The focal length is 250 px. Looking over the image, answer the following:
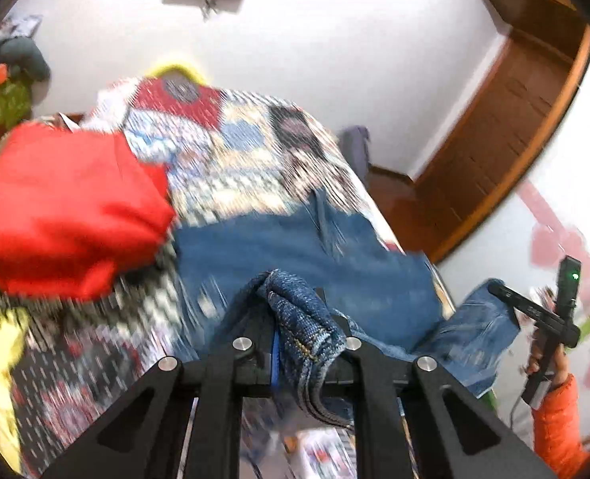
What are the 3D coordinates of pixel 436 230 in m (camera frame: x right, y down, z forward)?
(1.212, -0.076, 1.848)

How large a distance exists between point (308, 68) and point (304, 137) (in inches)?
35.15

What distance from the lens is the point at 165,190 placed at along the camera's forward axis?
1.024 feet

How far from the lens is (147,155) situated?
0.397 m

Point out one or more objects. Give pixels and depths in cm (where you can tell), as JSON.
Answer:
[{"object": "red garment", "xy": [66, 209]}, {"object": "blue denim jacket", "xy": [297, 253], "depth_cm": 36.7}, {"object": "patterned bed cover", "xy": [233, 157], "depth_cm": 52.8}]

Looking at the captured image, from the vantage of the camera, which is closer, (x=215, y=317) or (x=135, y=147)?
(x=215, y=317)

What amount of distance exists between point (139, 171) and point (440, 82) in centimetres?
205.7

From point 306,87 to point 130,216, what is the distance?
4.612 ft

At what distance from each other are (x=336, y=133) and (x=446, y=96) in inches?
41.28

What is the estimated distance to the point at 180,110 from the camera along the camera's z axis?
48.1cm

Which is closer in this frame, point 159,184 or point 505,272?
point 159,184

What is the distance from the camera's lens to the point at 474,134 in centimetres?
145.4

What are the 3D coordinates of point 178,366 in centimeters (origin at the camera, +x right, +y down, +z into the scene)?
(-3.6, 3.9, 6.2)

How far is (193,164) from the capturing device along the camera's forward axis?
0.483 meters

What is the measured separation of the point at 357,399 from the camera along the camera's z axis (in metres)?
0.059

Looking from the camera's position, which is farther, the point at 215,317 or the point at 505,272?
the point at 505,272

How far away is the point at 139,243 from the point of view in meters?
0.212

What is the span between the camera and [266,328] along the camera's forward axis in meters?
0.085
